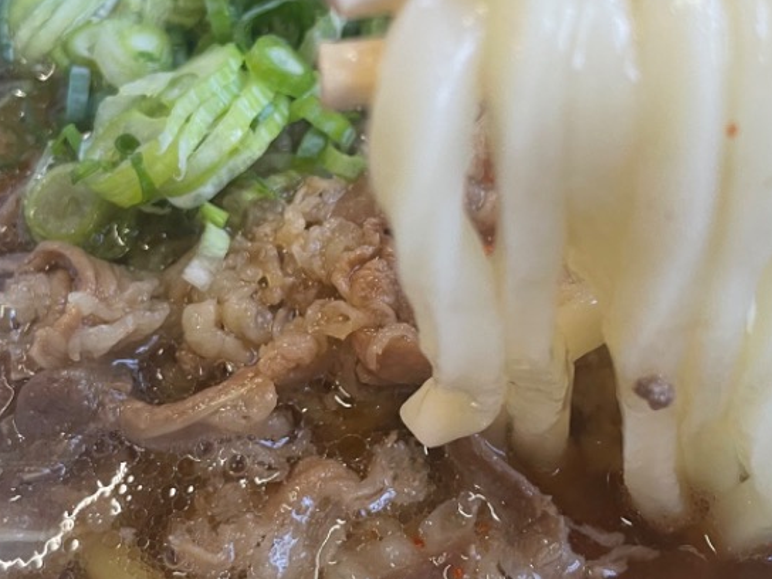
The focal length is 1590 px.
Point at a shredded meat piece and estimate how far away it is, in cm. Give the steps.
Position in the image: (398, 545)
Edge pixels: (171, 545), (643, 549)
Size in pixels = √((643 - 171)² + (549 - 545)²) = 472 px
Actual size ≈ 7.2 cm
Depth = focal length × actual size / size in pixels = 1590 × 7.2 / 472 = 24.3 cm
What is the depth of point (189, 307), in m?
0.259
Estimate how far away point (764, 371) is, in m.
0.205
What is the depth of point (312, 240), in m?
0.259
